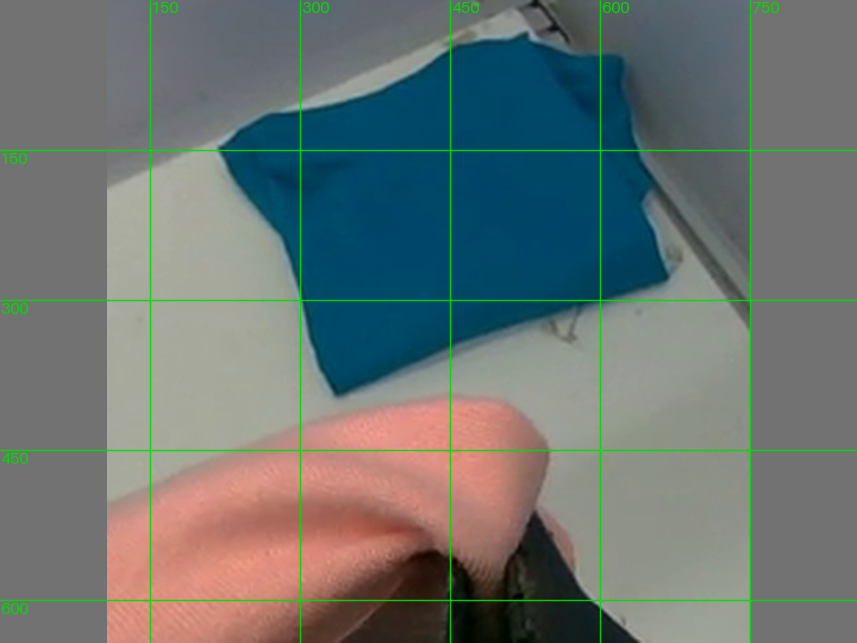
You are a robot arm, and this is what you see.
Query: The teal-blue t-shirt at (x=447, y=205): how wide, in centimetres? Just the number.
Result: 23.1
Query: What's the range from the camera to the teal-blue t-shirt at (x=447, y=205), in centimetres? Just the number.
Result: 67.5
